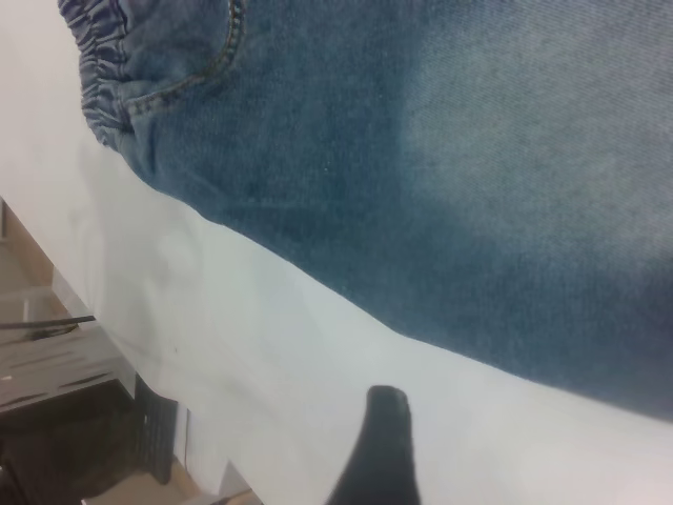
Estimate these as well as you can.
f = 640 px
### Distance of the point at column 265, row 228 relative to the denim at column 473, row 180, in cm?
12.9 centimetres

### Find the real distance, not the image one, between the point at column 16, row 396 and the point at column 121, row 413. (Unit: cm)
20.0 centimetres

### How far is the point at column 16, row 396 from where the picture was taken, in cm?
111.8 centimetres

